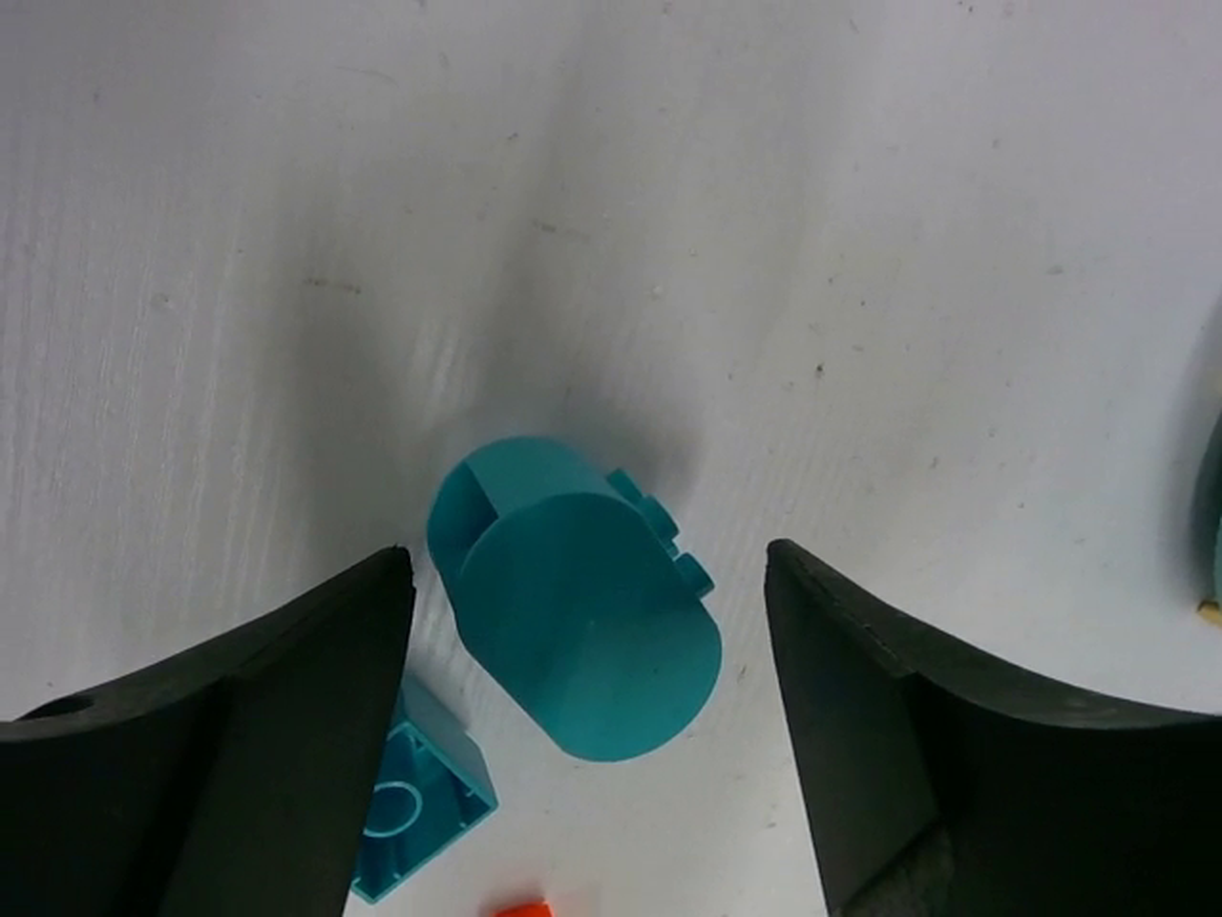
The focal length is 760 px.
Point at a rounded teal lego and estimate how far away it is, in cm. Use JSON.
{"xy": [573, 621], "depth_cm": 13.3}
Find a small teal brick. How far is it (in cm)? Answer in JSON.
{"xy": [413, 812], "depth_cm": 14.6}
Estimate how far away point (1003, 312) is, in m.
0.189
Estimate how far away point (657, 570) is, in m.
0.137
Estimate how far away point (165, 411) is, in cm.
12.6
